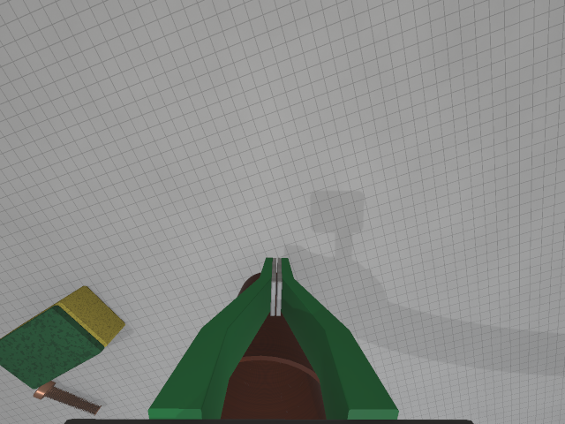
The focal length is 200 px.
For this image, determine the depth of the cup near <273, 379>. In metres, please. Approximately 0.163m.
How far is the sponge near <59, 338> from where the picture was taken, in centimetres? Looks like 17.8cm.
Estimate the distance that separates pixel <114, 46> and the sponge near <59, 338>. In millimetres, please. 245mm or so.
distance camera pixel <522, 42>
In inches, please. The depth is 5.9in.
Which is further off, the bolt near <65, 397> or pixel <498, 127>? The farther one is the bolt near <65, 397>.
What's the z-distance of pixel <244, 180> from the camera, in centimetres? About 17.4cm from the camera.
